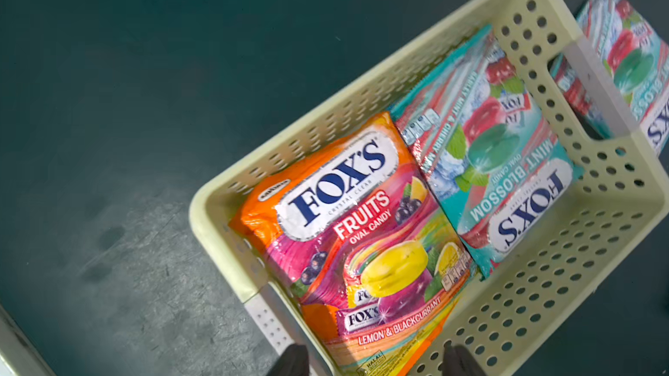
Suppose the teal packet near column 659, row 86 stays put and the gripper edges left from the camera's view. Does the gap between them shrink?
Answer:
no
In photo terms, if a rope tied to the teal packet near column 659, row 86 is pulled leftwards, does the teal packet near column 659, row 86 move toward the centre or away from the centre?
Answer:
toward the centre
